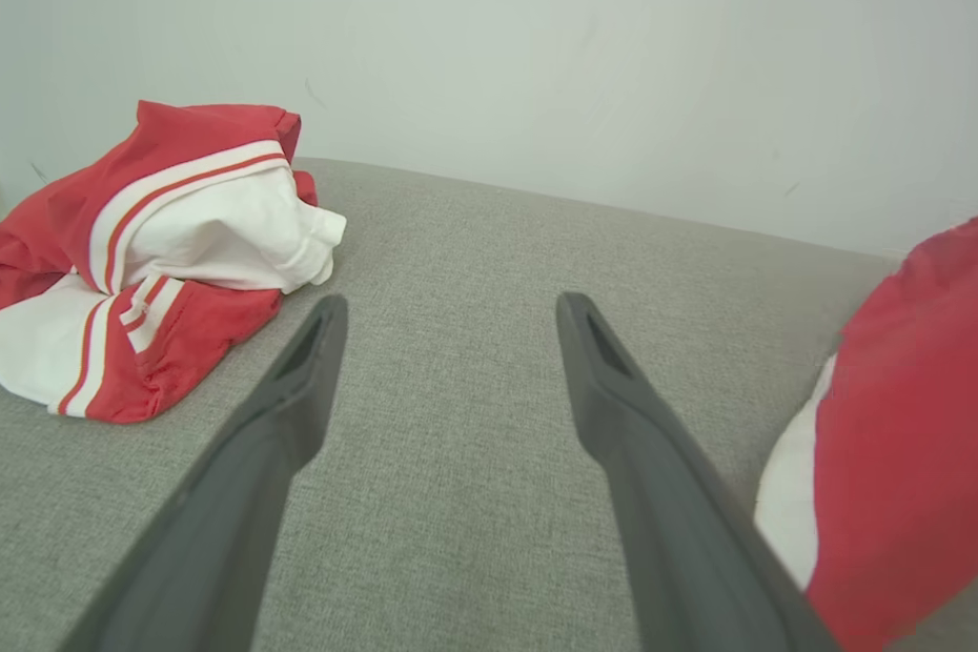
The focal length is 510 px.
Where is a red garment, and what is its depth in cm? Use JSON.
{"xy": [157, 348], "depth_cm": 22.6}
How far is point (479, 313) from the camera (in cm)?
29.2
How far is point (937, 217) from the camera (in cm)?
55.2
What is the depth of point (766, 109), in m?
0.538
